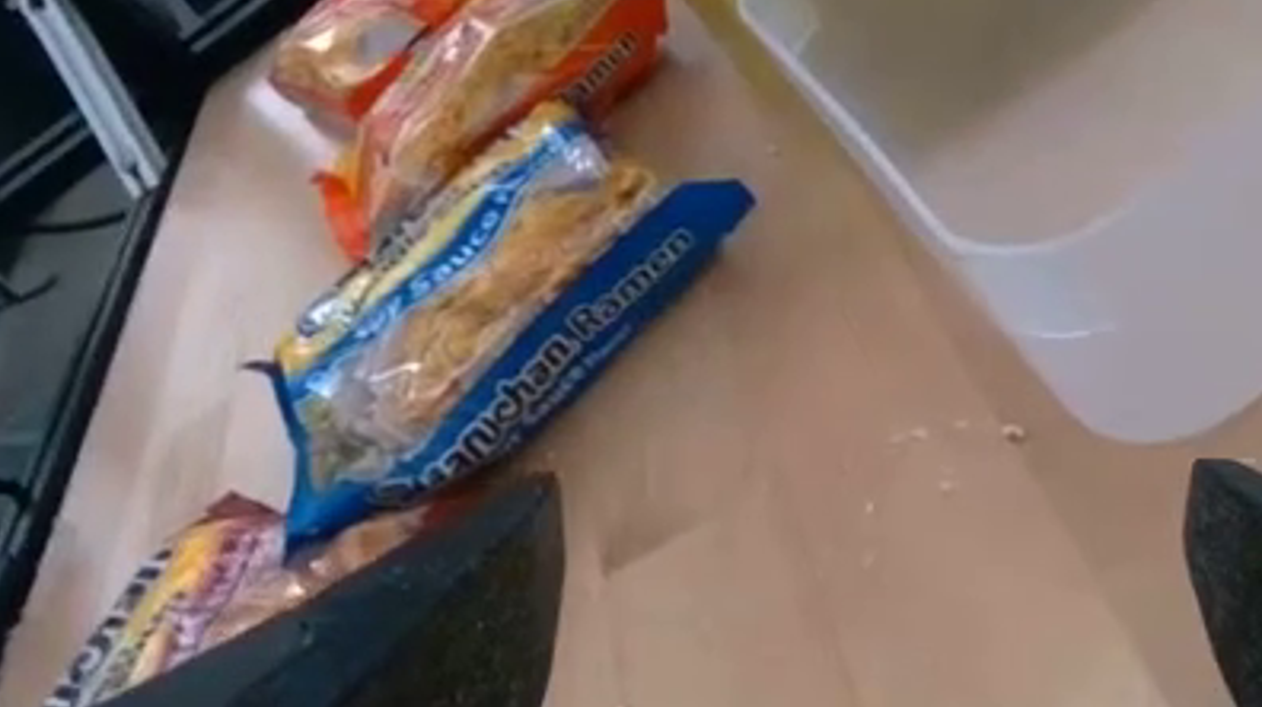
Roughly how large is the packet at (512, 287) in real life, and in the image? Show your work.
Actual size ≈ 12.0 cm
Opposite edges: (297, 482), (643, 171)
Size in the image = √((643 − 297)² + (482 − 171)²) = 465 px
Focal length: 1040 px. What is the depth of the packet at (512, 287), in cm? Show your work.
Depth = focal length × actual size ÷ size in the image = 1040 × 12.0 ÷ 465 = 26.8 cm
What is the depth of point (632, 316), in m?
0.272
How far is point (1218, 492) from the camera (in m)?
0.100
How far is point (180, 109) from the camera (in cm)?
64.4
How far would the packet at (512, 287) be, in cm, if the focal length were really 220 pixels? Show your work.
Depth = focal length × actual size ÷ size in the image = 220 × 12.0 ÷ 465 = 5.7 cm
